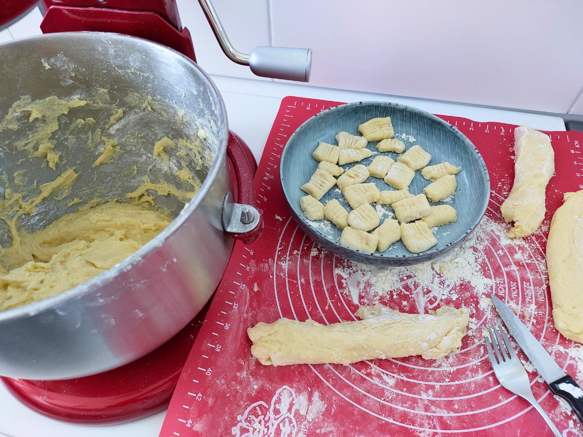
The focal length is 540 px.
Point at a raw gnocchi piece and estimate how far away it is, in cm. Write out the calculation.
Location: (411, 209)
Opposite edges: (394, 213), (428, 204)
Span in the image = √((428 − 394)² + (213 − 204)²) = 35 px
Real span ≈ 3.3 cm
Distance = focal length × real span / span in the image = 540 × 3.3 / 35 = 50.9 cm
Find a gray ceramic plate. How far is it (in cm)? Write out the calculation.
Location: (425, 138)
Opposite edges: (282, 157), (488, 190)
Span in the image = √((488 − 282)² + (190 − 157)²) = 209 px
Real span ≈ 21.5 cm
Distance = focal length × real span / span in the image = 540 × 21.5 / 209 = 55.6 cm
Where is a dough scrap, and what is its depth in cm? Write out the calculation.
Location: (361, 338)
Opposite edges: (252, 344), (466, 327)
Span in the image = √((466 − 252)² + (344 − 327)²) = 215 px
Real span ≈ 17.4 cm
Distance = focal length × real span / span in the image = 540 × 17.4 / 215 = 43.7 cm
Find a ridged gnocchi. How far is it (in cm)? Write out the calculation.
Location: (361, 194)
Opposite edges: (344, 196), (380, 191)
Span in the image = √((380 − 344)² + (196 − 191)²) = 36 px
Real span ≈ 3.6 cm
Distance = focal length × real span / span in the image = 540 × 3.6 / 36 = 54.0 cm
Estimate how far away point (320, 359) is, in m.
0.43
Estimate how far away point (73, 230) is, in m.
0.53
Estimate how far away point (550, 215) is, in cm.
53.1
